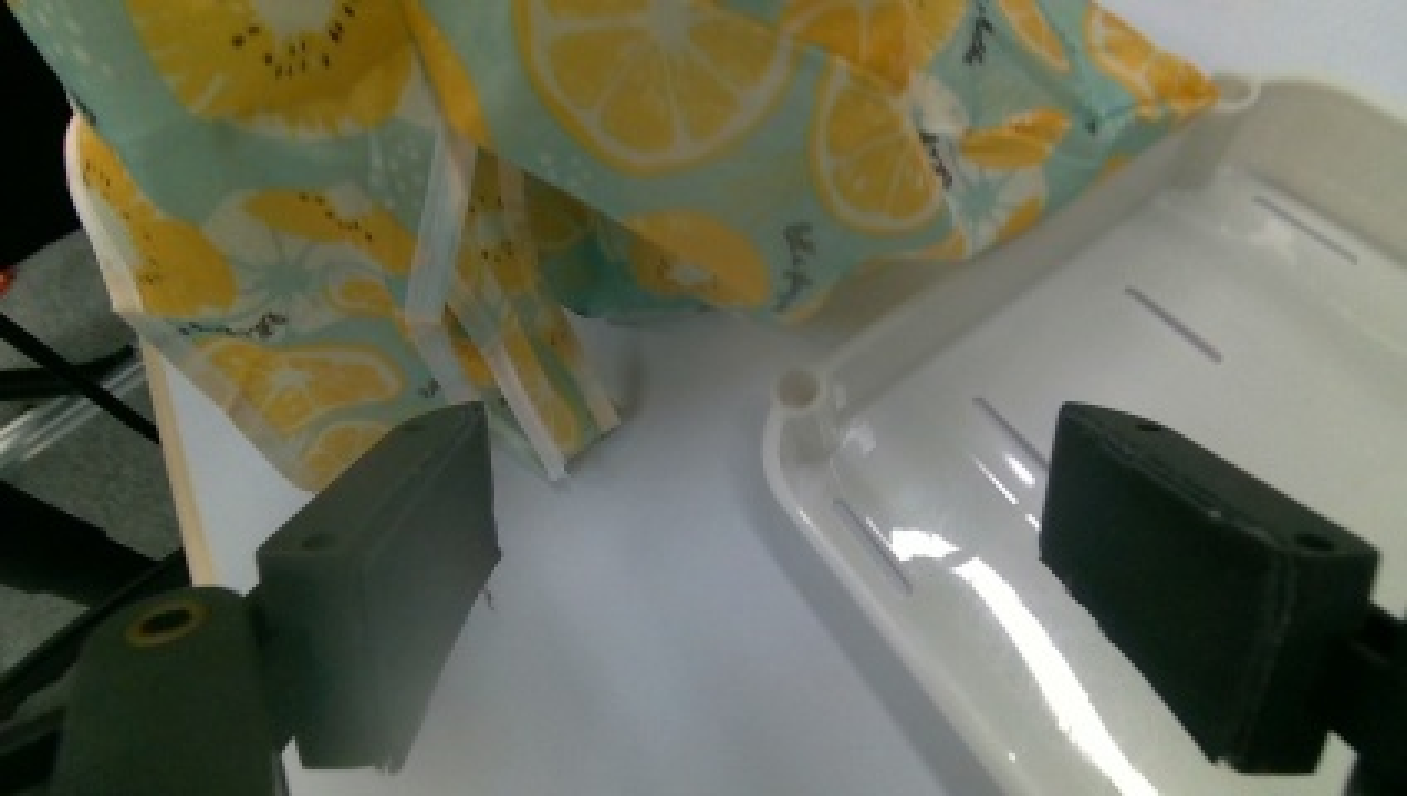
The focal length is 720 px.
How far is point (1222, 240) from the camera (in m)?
0.23
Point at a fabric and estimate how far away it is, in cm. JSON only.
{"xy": [383, 174], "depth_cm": 14.7}
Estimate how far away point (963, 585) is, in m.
0.21
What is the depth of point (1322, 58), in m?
0.26
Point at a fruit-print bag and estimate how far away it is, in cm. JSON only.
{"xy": [257, 134], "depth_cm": 13.4}
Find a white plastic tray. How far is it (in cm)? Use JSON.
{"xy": [1192, 306], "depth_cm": 22.6}
